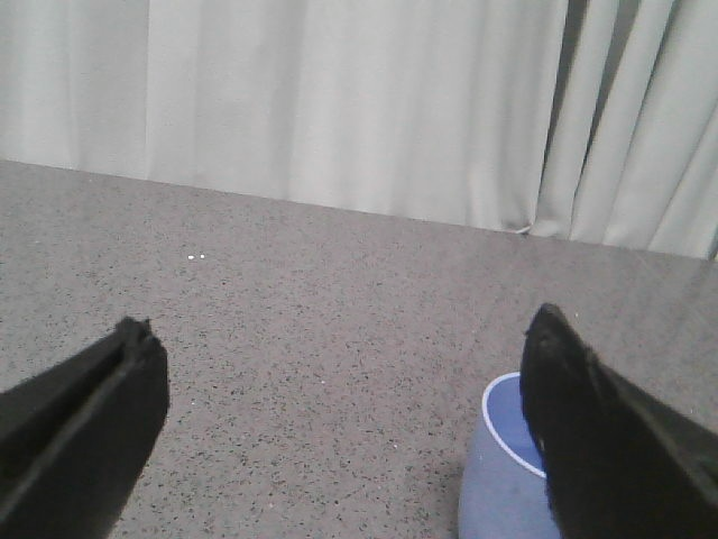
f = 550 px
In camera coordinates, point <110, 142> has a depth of 0.703 m.
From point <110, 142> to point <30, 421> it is 0.710 m.
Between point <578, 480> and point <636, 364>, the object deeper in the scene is point <636, 364>.
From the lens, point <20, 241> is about 0.550 m away.
